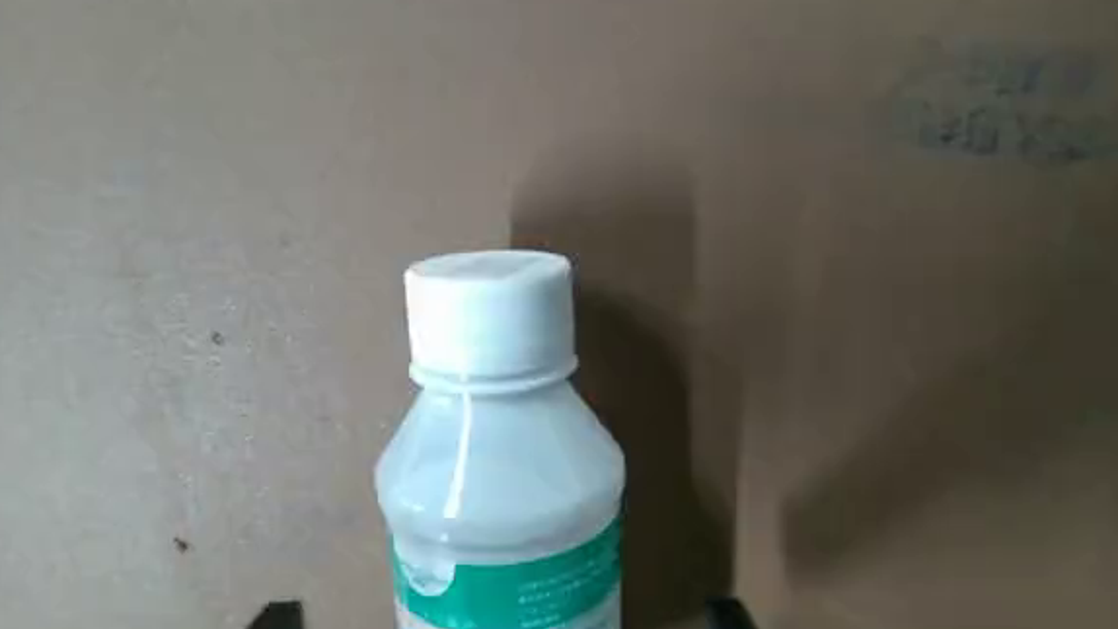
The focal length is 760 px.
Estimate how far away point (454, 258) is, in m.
0.14
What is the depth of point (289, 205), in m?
0.16
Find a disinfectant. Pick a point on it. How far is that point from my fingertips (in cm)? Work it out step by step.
Where the fingertips would meet: pixel (510, 614), depth ≈ 15.6 cm
Disinfectant: pixel (503, 542), depth ≈ 12.2 cm
Ahead = object depth - fingertip depth = 12.2 - 15.6 = -3.4 cm
Right of the fingertips ≈ 0.1 cm
Down from the fingertips ≈ -2.3 cm
Total distance = √(ahead² + right² + down²) = √((-3.4)² + 0.1² + (-2.3)²) = 4.1 cm
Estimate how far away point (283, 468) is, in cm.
17.5
